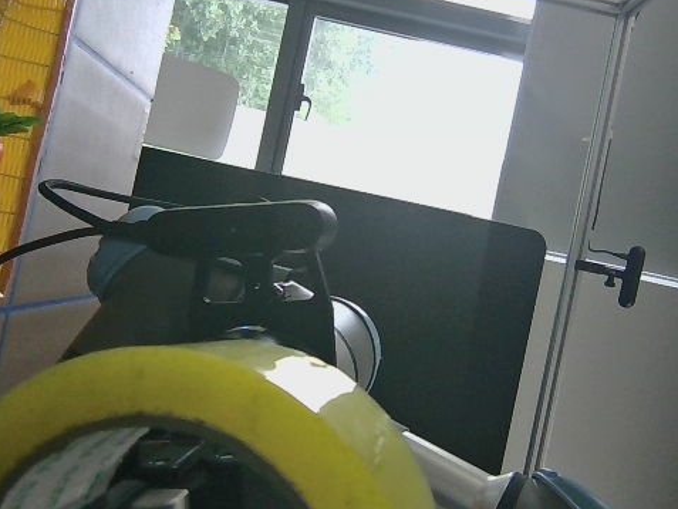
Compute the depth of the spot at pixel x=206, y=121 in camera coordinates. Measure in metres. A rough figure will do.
Approx. 2.59 m.

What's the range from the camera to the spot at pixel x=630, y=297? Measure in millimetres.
Approx. 1289 mm.

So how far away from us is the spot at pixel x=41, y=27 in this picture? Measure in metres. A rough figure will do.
Approx. 0.79 m.

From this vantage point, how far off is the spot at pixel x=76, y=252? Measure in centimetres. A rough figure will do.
Approx. 115 cm.

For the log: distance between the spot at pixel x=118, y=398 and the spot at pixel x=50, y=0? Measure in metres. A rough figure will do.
Approx. 0.74 m.

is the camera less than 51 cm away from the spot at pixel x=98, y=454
Yes.

